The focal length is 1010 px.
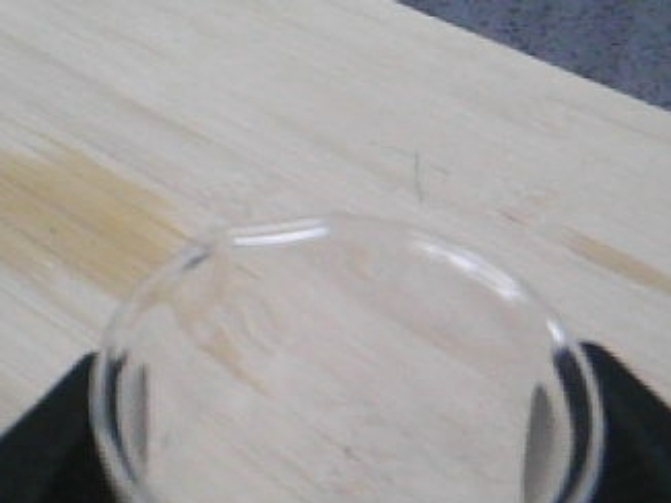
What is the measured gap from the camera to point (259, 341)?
0.406 feet

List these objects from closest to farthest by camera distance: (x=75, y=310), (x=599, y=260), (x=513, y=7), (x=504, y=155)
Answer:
(x=75, y=310) < (x=599, y=260) < (x=504, y=155) < (x=513, y=7)

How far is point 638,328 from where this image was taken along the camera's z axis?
19.9cm

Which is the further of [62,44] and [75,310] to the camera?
[62,44]

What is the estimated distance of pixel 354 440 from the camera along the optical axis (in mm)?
148

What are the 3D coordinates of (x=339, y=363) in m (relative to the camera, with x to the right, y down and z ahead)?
(0.001, 0.014, 0.128)

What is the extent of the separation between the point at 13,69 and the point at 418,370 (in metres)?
0.17

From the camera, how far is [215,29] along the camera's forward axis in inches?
10.88

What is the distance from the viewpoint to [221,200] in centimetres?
21.8

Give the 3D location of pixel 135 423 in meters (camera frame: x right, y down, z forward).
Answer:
(-0.022, 0.019, 0.115)

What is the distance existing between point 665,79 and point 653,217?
0.11 meters

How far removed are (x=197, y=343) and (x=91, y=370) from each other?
0.048 ft

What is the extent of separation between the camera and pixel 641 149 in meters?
0.25

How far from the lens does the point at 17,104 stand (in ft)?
0.78

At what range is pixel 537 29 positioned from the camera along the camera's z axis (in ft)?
1.11

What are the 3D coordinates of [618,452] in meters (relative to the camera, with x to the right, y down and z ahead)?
(0.026, 0.018, 0.096)

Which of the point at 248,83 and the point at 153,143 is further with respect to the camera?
the point at 248,83

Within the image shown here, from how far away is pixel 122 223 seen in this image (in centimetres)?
20.9

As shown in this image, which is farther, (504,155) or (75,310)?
(504,155)

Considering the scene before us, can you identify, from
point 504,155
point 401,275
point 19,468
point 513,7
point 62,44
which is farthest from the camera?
point 513,7

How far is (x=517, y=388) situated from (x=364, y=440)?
1.38 inches

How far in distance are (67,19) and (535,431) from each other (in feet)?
0.66

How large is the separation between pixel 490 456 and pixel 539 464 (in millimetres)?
17
